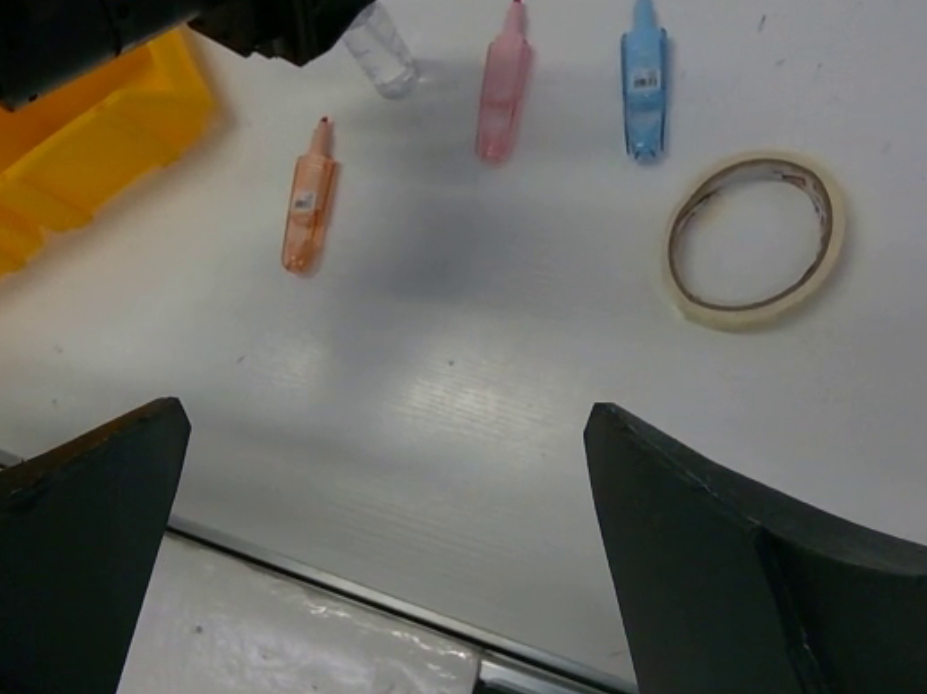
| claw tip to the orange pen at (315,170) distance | 35 centimeters. |
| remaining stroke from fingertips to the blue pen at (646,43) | 31 centimeters. |
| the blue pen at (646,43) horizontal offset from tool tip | Right 14 centimeters. |
